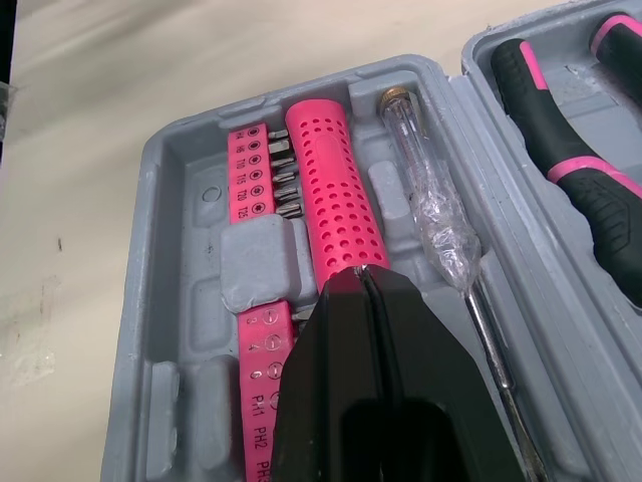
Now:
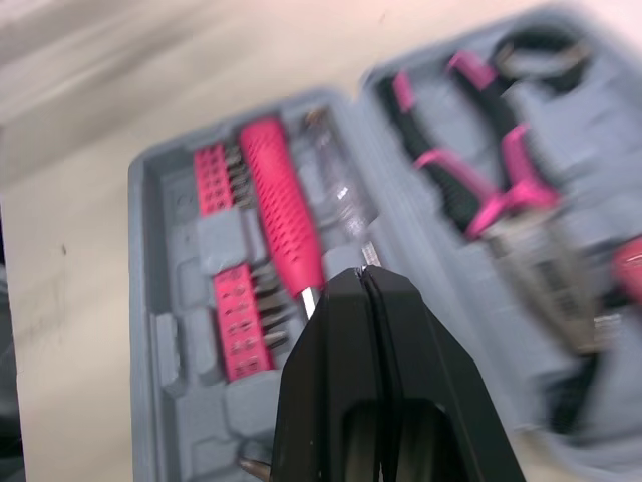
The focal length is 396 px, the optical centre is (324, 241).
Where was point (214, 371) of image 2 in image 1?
[225, 467]
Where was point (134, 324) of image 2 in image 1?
[121, 374]
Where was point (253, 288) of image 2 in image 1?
[293, 338]
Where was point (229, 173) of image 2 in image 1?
[272, 164]
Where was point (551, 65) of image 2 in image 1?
out of view
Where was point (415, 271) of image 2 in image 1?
[559, 352]
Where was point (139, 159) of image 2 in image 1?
[158, 136]
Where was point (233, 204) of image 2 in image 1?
[275, 208]
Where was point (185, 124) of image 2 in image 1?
[222, 96]
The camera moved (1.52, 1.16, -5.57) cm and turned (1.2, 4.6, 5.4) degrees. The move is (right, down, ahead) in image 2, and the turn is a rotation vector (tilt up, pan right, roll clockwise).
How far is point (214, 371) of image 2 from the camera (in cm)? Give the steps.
Same point in image 1: (225, 467)
Lens distortion: small
Corrected for the turn = (225, 467) rotated by (-1.2, -4.6, -5.4) degrees = (212, 493)
Disparity in y = 493 - 371 = 122 px
Pixels from centre = 493 - 241 = 252 px
Depth = (focal length * move down - pixels from centre * move ahead) / disparity = (396 * 1.16 - 252 * (-5.57)) / 122 = (459.36 - (-1403.64)) / 122 = 1863 / 122 = 15.3 cm
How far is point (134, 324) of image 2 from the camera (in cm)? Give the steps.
Same point in image 1: (121, 374)
Lens distortion: small
Corrected for the turn = (121, 374) rotated by (-1.2, -4.6, -5.4) degrees = (92, 411)
Disparity in y = 411 - 324 = 87 px
Pixels from centre = 411 - 241 = 170 px
Depth = (focal length * move down - pixels from centre * move ahead) / disparity = (396 * 1.16 - 170 * (-5.57)) / 87 = (459.36 - (-946.9)) / 87 = 1406.26 / 87 = 16.2 cm
